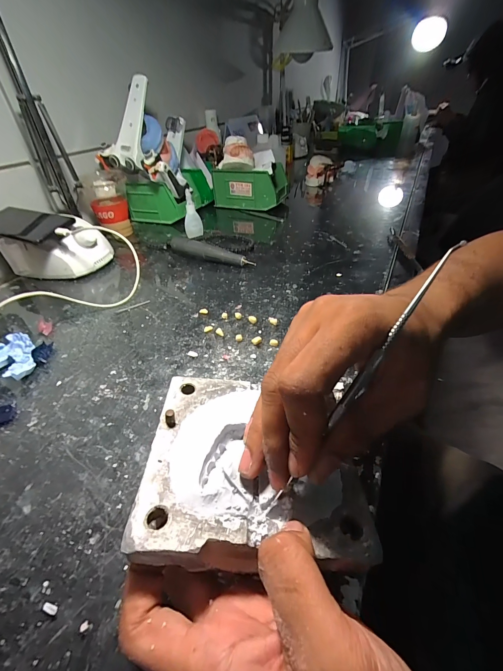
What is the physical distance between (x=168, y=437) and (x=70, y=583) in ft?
0.334

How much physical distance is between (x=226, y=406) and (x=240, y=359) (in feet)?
0.361

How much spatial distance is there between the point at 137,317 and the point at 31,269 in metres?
0.227

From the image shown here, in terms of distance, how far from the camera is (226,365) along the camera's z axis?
0.307 m

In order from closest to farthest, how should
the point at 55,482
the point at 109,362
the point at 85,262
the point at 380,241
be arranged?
the point at 55,482 → the point at 109,362 → the point at 85,262 → the point at 380,241

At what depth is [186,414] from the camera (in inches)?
7.76

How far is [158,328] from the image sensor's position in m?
0.365

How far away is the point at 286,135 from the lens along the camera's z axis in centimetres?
105.9

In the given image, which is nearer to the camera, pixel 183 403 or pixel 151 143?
pixel 183 403

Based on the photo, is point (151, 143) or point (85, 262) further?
point (151, 143)

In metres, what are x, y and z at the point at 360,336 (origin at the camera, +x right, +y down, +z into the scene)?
(0.049, 0.001, 0.131)

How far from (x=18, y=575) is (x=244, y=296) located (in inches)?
13.22

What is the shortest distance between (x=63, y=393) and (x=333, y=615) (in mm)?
290

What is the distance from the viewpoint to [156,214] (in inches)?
26.09

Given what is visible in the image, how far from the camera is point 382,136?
1211 mm

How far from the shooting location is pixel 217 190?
2.385 ft

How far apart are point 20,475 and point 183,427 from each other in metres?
0.151

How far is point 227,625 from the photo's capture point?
0.401 feet

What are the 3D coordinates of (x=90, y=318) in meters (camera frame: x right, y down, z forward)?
(-0.217, -0.022, 0.389)

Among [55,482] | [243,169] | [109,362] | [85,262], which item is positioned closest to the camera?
[55,482]

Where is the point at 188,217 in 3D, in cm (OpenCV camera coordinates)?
(-12.4, -23.2, 57.1)

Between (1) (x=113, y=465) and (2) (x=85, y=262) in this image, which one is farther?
(2) (x=85, y=262)

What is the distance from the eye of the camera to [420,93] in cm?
121.9
